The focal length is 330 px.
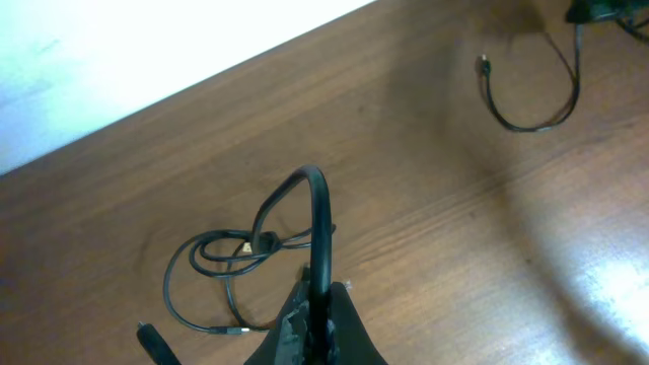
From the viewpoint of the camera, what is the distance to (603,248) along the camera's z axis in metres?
0.460

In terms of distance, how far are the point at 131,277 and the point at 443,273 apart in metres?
0.467

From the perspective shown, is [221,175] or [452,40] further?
[452,40]

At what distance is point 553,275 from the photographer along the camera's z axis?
0.454 metres

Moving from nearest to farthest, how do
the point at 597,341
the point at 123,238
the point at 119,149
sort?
1. the point at 597,341
2. the point at 123,238
3. the point at 119,149

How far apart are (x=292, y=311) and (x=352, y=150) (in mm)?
470

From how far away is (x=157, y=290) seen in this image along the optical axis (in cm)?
49.1

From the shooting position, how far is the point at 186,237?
512mm

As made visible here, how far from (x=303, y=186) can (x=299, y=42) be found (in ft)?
0.915

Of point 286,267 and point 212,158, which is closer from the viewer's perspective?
point 286,267

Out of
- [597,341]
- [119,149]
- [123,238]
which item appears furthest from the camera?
[119,149]

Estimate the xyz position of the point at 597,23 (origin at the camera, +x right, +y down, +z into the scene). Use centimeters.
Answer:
(47.6, -27.9, 57.1)

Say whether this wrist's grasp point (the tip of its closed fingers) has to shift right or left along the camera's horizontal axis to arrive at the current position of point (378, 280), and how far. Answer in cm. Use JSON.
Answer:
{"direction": "right", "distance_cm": 7.7}

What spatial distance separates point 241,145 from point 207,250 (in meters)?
0.179

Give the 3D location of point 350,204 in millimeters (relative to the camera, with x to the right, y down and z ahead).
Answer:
(38, 33, 508)

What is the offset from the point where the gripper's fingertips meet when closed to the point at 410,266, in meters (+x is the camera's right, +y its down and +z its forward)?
(0.122, 0.086, 0.378)

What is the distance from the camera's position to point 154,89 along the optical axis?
567mm

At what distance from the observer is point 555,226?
1.553 feet

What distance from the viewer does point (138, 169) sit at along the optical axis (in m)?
0.554

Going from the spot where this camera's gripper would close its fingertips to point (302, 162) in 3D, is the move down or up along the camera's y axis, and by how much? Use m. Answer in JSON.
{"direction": "up", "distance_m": 0.067}

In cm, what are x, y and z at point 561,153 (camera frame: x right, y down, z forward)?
(36.5, -4.6, 50.5)

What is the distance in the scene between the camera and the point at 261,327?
1.520ft

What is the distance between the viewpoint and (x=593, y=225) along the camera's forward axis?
47.0 centimetres

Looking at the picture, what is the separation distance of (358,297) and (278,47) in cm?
45.8

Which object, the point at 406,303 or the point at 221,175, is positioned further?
the point at 221,175

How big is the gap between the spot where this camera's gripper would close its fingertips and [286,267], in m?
0.406

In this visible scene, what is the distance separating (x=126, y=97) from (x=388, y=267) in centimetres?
51.1
